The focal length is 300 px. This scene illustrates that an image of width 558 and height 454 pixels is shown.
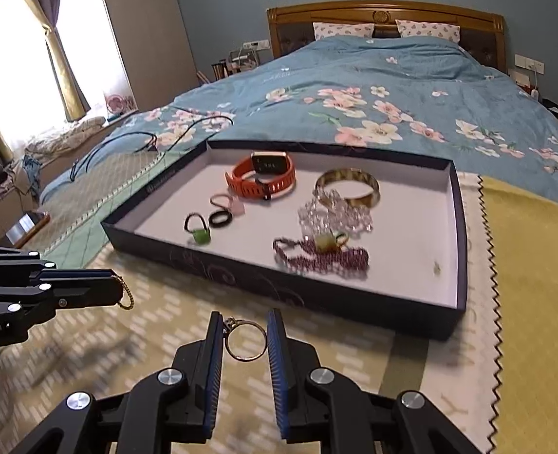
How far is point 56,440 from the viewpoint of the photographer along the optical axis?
4.2cm

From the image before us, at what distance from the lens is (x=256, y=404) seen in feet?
0.45

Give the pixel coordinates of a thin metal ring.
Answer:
[245,340]

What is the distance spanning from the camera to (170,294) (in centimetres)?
21.0

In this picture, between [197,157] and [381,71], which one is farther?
[381,71]

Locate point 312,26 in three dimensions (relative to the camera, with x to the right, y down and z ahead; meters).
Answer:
(0.296, -1.494, 1.861)

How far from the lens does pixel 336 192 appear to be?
0.26m

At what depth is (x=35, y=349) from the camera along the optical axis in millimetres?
168

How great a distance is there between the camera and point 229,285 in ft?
0.68

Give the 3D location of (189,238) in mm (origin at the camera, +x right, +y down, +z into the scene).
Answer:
(-80, 10, 260)

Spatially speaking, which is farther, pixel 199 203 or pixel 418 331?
pixel 199 203

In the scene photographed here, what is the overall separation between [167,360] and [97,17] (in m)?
2.78

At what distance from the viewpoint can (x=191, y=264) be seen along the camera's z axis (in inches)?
8.38

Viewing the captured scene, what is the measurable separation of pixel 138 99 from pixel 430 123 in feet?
7.64

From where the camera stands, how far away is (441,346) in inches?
5.83

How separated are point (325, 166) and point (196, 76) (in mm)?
2926

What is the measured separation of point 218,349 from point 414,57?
5.981ft

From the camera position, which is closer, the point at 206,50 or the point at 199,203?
the point at 199,203
